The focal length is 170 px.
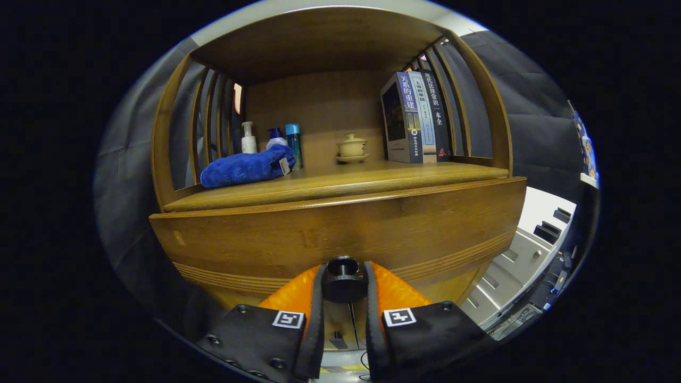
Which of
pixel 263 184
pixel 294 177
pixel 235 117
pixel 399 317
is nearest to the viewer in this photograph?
pixel 399 317

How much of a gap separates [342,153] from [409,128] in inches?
7.52

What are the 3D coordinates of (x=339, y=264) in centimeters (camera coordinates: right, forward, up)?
(-0.6, 14.5, -6.7)

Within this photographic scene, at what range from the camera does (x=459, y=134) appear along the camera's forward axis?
0.958 feet

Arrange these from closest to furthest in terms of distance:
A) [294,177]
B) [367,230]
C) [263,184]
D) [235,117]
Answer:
[367,230], [263,184], [294,177], [235,117]

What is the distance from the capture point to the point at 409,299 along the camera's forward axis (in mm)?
86

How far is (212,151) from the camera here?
30.3 cm

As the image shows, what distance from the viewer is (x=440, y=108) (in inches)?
11.82

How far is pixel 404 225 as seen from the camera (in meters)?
0.153

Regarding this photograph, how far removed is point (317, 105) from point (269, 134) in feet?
0.595

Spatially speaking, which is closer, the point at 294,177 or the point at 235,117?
the point at 294,177

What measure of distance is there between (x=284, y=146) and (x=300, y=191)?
0.924 ft

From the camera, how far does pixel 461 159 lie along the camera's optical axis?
11.89 inches

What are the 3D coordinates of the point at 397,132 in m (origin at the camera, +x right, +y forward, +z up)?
(0.125, 0.378, 0.181)

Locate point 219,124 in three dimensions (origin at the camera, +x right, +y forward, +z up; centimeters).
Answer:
(-31.3, 30.9, 21.2)

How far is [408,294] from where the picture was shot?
0.090m

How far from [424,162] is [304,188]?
0.277 m

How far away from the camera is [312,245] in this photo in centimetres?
14.9

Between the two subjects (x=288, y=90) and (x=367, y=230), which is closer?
(x=367, y=230)

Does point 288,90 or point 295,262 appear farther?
point 288,90

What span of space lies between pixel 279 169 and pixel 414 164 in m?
0.263

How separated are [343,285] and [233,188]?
0.778 feet

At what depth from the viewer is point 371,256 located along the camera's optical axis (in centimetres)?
15.7
